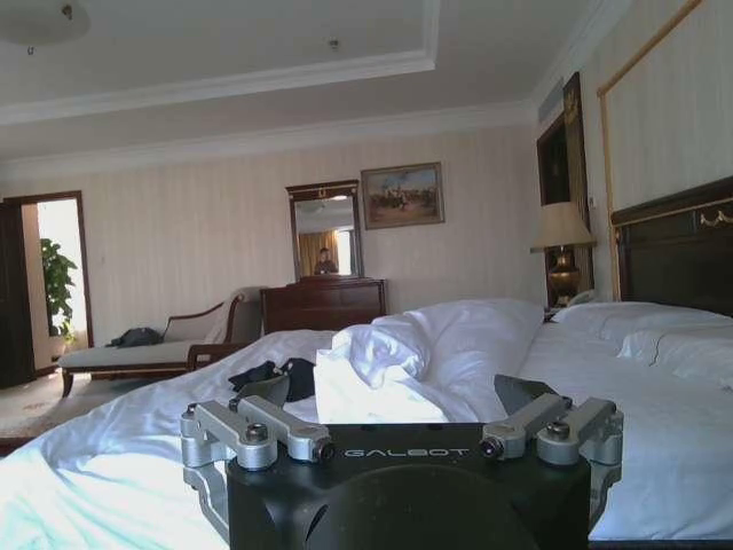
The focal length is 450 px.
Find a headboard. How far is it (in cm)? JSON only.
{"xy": [676, 237], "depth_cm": 206.2}
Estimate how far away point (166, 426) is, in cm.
108.2
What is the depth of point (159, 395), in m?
1.326
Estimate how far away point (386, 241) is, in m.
4.524
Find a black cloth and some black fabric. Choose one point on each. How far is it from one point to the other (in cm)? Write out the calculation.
Black cloth: at (304, 383), depth ≈ 128.9 cm
Black fabric: at (135, 337), depth ≈ 446.2 cm
Offset in the image plane ≈ 214.2 cm
Depth offset = 446.2 − 128.9 = 317.3 cm
Straight-line distance = √(offset in the image plane² + depth offset²) = √(214.2² + 317.3²) = 382.8 cm
